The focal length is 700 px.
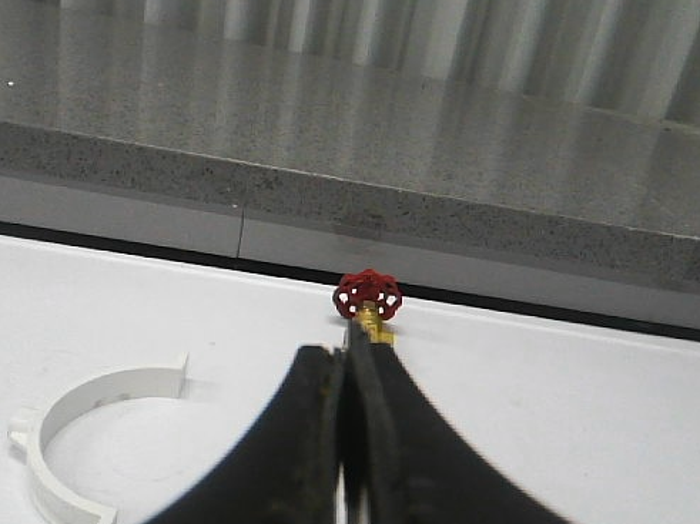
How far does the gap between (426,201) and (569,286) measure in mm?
151

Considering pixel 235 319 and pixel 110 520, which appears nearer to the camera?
pixel 110 520

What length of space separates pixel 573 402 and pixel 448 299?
0.507 ft

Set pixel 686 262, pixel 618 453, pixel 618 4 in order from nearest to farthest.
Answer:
pixel 618 453
pixel 686 262
pixel 618 4

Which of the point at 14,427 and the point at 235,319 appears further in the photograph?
the point at 235,319

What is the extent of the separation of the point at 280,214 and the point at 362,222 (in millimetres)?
69

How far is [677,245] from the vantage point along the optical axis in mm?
570

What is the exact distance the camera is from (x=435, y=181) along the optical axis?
591mm

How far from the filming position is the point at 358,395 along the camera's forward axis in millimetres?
108

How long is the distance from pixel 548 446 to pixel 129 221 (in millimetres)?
371

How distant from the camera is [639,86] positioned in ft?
3.759

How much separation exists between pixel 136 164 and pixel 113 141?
2.4cm

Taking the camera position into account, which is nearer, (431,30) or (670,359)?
(670,359)

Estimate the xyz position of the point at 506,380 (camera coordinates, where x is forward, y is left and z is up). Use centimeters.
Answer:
(50.9, -11.3, -8.5)

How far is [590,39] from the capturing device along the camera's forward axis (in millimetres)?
1099

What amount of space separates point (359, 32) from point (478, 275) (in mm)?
619

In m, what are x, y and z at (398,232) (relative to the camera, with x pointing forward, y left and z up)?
(0.581, -0.040, 0.024)

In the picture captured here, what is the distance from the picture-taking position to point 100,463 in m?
0.372

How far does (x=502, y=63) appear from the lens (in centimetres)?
113.2

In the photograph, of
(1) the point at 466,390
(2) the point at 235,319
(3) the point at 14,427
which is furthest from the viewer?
(2) the point at 235,319

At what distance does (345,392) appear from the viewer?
12.1 centimetres

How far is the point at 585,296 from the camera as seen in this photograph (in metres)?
0.611

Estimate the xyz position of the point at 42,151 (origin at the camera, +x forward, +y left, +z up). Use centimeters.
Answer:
(55.1, 24.4, 8.8)
